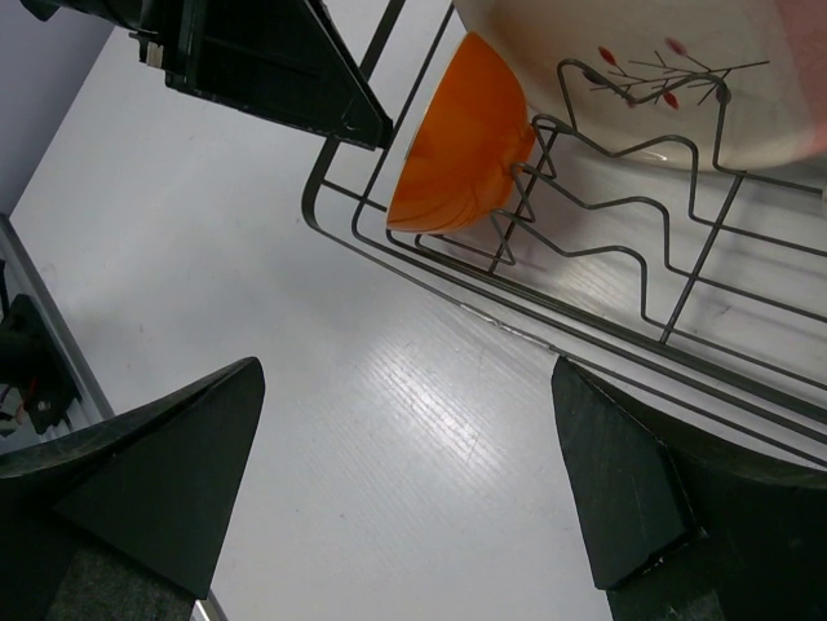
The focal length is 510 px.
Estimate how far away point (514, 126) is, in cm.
26.2
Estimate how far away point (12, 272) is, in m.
0.682
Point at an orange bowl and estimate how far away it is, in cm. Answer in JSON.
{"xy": [474, 132], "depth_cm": 25.1}
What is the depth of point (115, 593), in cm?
8.1
